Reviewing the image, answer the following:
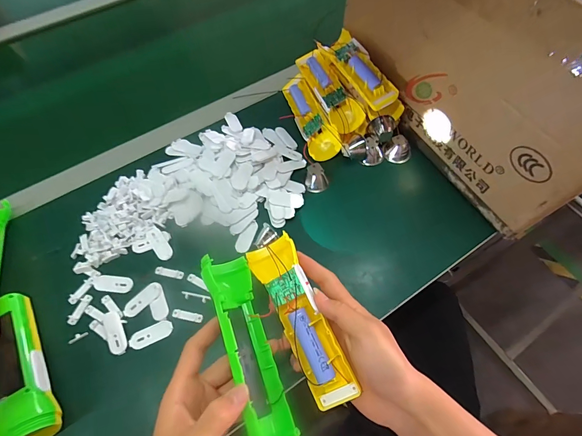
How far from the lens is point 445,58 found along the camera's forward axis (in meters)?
0.384

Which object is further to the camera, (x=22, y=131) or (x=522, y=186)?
(x=22, y=131)

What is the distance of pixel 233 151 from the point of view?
1.563 feet

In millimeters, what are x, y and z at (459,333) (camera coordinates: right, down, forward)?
(332, 228, 630)

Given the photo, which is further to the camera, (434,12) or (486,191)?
(486,191)

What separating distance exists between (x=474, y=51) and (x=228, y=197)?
34.1 centimetres

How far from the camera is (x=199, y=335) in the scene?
278 millimetres

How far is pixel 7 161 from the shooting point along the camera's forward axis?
32.82 inches

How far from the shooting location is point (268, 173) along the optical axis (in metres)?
0.465

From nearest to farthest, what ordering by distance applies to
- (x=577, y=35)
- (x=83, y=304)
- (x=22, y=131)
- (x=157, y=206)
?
(x=577, y=35) < (x=83, y=304) < (x=157, y=206) < (x=22, y=131)

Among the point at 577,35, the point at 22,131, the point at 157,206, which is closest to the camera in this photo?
the point at 577,35

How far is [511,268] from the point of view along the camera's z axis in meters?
1.275

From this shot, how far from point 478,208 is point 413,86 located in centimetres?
19.4

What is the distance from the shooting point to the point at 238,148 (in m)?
0.482

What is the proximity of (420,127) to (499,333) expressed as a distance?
119.3 cm

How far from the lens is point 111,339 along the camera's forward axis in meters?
0.376

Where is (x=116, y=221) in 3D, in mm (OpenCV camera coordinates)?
(-239, 5, 439)

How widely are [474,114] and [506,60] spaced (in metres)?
0.073

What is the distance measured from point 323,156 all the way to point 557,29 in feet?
0.951

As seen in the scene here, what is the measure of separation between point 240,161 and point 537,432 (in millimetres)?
886

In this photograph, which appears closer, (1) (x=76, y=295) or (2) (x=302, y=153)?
(1) (x=76, y=295)

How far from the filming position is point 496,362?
1.013m

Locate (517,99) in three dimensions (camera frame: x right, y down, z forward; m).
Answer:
(0.232, -0.122, 0.328)
